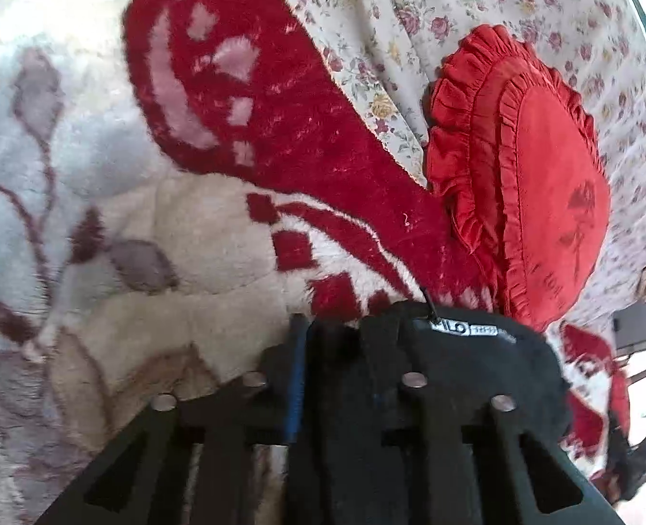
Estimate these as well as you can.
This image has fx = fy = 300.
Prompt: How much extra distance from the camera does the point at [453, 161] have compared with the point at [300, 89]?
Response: 8.6 cm

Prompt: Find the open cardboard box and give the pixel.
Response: I can't see the open cardboard box here.

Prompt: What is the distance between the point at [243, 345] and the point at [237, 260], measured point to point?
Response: 3.6 cm

